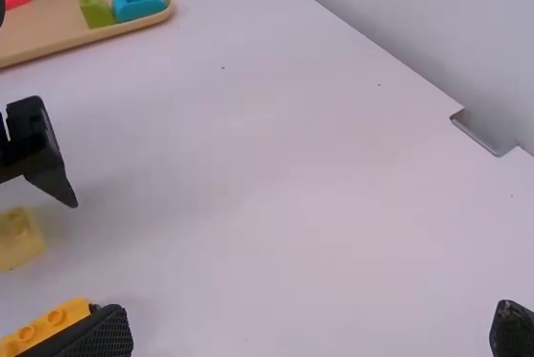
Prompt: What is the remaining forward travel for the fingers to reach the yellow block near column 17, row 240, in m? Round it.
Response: about 0.15 m

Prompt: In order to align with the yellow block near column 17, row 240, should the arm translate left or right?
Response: left

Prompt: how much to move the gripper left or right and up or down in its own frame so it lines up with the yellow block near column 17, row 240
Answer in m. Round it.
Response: left: 0.20 m, down: 0.08 m

